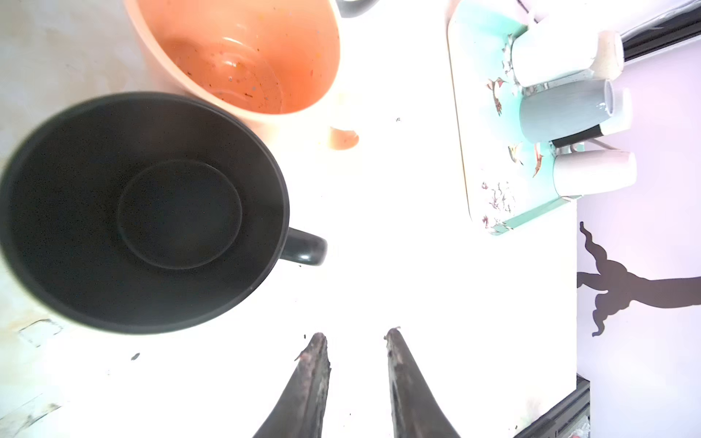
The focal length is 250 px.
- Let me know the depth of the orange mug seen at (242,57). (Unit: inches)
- Approx. 7.3 inches
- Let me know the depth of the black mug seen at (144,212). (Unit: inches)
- Approx. 5.9 inches
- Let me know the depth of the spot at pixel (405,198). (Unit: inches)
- Approx. 11.0 inches
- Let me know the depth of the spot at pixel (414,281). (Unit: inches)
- Approx. 11.2 inches
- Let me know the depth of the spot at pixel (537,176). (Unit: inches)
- Approx. 18.0 inches
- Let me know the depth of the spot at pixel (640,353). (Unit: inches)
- Approx. 20.7 inches
